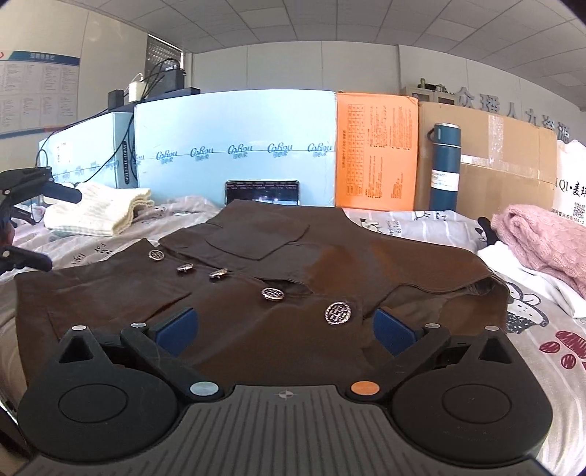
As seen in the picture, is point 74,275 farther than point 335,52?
No

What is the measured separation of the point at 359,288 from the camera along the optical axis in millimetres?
243

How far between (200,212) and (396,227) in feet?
1.179

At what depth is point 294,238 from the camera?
0.355 m

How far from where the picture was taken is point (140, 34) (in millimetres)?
2387

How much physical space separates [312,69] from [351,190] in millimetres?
3886

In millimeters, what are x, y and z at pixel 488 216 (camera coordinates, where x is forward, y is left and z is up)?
(502, -474, 64)

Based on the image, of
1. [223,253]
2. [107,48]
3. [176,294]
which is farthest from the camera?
[107,48]

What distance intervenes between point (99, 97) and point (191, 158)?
107.35 inches

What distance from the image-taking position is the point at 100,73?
200.1 centimetres

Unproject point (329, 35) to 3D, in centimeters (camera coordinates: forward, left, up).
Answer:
(312.2, -67.2, 306.8)

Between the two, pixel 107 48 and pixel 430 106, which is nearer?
pixel 430 106

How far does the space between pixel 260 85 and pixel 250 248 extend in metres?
4.209

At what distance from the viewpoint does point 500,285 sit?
19.8 centimetres

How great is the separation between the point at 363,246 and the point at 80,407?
32.1cm

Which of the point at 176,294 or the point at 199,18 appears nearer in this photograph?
the point at 176,294

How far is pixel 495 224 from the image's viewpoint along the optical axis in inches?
11.64

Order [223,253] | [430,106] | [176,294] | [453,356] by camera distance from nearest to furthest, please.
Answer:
1. [453,356]
2. [176,294]
3. [223,253]
4. [430,106]

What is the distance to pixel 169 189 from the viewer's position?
58.1cm

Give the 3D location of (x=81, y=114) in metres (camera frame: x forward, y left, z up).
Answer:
(1.926, 2.008, 1.289)

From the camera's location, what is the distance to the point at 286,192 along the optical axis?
54.8 cm

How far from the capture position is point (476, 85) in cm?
296.2

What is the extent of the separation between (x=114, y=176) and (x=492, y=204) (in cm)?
92.7
